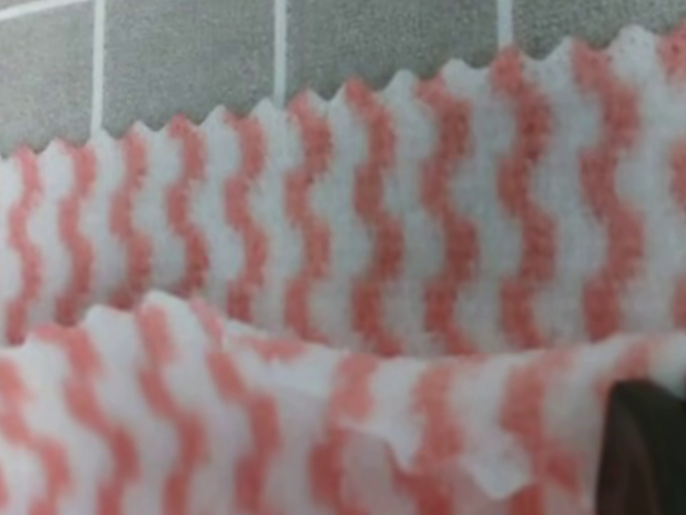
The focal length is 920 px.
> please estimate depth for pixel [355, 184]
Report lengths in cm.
Looks like 18.3 cm.
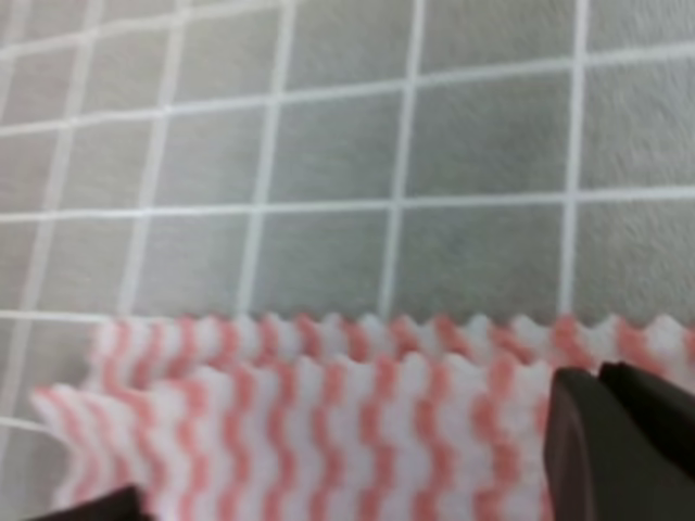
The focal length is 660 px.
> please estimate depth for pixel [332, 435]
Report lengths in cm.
Looks like 18.2 cm.
